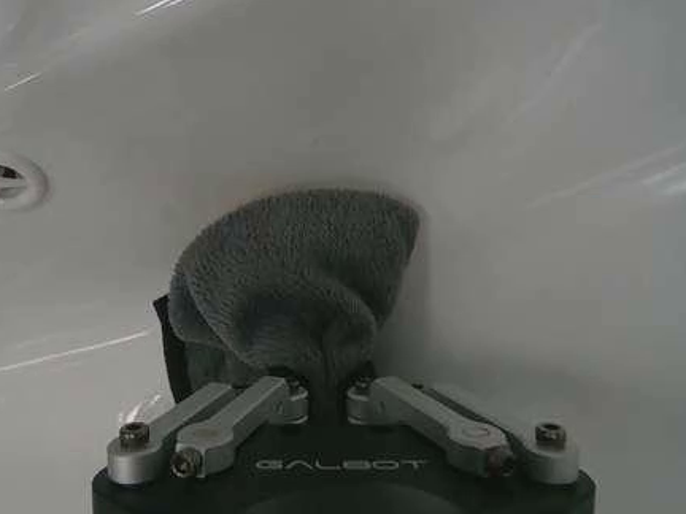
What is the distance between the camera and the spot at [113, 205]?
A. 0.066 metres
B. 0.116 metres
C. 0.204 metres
C.

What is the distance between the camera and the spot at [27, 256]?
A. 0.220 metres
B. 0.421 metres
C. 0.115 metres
A.

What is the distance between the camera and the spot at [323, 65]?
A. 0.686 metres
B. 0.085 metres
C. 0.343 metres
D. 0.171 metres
D.

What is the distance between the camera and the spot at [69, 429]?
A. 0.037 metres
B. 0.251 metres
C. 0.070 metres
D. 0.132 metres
B.

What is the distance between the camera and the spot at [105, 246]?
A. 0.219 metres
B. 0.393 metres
A.

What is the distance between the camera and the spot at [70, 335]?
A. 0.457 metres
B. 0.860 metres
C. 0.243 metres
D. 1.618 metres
C.

